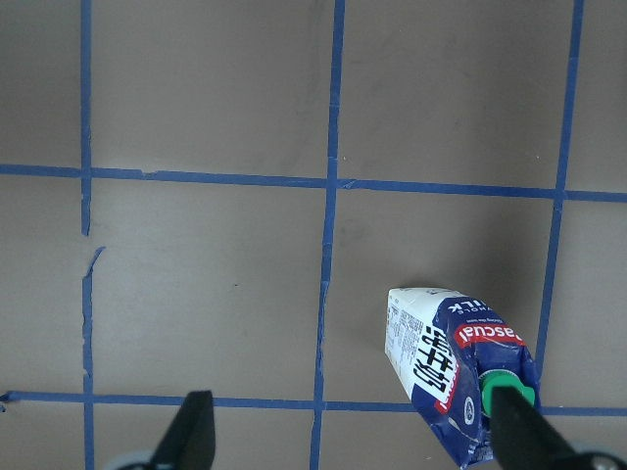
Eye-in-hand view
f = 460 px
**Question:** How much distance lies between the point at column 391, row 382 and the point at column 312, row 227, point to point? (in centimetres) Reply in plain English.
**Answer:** As the crow flies, the point at column 391, row 382 to the point at column 312, row 227 is 18.9 centimeters.

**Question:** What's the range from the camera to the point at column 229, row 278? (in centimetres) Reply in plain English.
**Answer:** The photo places the point at column 229, row 278 at a depth of 47.1 centimeters.

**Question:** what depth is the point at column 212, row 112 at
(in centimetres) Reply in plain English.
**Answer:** The camera is separated from the point at column 212, row 112 by 45.0 centimeters.

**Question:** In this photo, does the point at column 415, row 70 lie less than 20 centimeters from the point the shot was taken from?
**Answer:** No.

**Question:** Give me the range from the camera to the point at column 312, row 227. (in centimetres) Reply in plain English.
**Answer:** Measured from the camera, the point at column 312, row 227 is 46.7 centimeters away.

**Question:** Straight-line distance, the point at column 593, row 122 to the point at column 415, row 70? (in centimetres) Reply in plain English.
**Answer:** The straight-line distance between the point at column 593, row 122 and the point at column 415, row 70 is 19.1 centimeters.

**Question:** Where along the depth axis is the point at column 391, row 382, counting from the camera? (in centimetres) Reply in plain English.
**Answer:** The distance between the lens and the point at column 391, row 382 is 49.1 centimeters.

